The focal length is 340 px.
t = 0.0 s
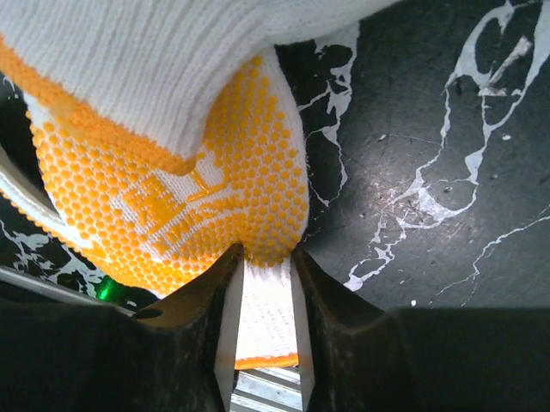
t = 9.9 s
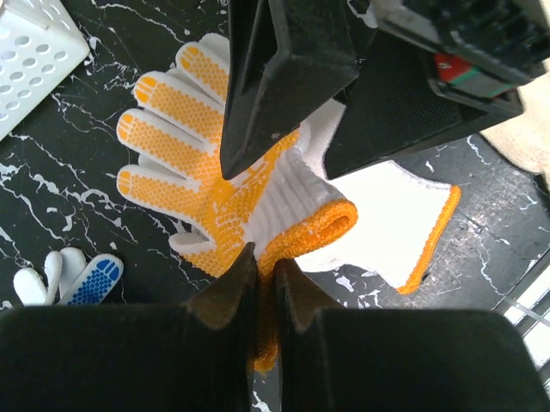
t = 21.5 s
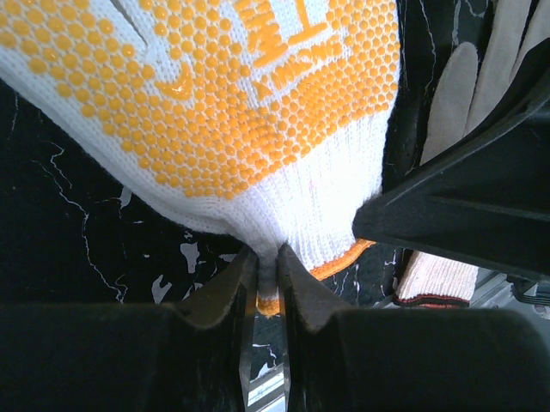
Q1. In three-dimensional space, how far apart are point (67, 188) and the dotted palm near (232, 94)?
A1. About 2.4 in.

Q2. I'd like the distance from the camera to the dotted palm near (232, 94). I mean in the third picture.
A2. About 4.4 in.

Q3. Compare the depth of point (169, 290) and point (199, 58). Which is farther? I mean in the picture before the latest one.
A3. Point (169, 290).

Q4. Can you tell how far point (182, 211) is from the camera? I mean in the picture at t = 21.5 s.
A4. About 4.7 in.

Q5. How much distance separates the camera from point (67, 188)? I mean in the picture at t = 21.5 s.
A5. About 4.3 in.

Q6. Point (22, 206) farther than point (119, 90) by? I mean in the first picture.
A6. About 1.5 in.

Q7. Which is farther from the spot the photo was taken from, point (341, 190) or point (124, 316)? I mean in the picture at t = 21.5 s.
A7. Point (341, 190).

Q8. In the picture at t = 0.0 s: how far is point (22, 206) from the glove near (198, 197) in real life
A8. About 2.9 in.

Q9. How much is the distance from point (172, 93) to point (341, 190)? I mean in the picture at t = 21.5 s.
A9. About 3.1 in.

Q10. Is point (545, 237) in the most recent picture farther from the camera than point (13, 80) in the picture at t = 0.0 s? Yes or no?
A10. Yes.

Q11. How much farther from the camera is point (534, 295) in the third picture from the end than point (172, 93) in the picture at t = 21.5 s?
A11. 1.7 in.

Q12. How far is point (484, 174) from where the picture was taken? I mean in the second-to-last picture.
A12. About 8.6 in.

